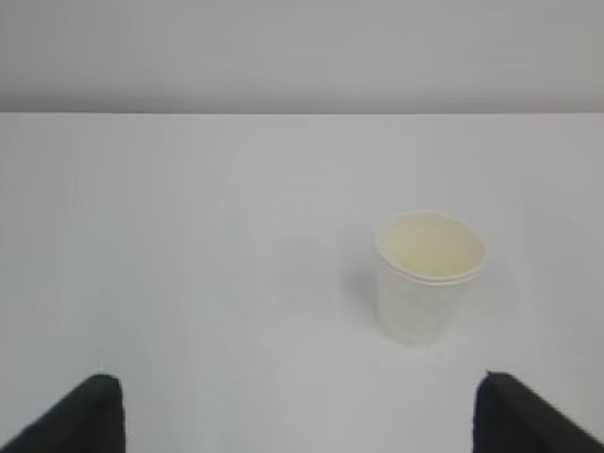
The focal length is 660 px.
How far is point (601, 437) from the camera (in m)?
0.453
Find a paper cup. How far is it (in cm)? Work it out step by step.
Position in the image: (432, 254)
Opposite edges: (382, 327), (450, 217)
Apparent span = sqrt((450 - 382)**2 + (327 - 217)**2) = 129 px
True span ~ 9.8 cm
Distance = focal length * true span / apparent span = 660 * 9.8 / 129 = 50.1 cm
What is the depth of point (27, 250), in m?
0.558
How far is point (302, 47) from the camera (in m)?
0.688
